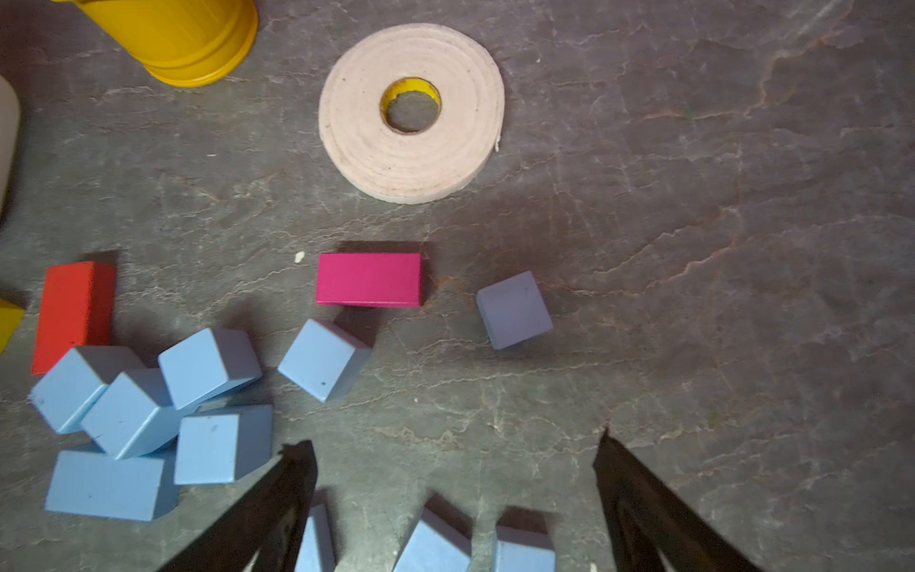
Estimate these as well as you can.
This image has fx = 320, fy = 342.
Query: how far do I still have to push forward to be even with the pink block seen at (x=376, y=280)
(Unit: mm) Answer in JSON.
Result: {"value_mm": 103}
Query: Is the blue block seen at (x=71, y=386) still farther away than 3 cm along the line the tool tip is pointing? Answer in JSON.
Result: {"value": true}
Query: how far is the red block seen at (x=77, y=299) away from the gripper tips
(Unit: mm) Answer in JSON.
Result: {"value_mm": 244}
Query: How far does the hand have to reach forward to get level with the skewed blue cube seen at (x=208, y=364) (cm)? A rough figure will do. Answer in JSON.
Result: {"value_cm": 7}
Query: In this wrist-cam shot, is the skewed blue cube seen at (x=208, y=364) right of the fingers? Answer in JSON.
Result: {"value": false}
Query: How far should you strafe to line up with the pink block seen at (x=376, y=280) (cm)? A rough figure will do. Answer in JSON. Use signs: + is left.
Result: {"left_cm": 4}
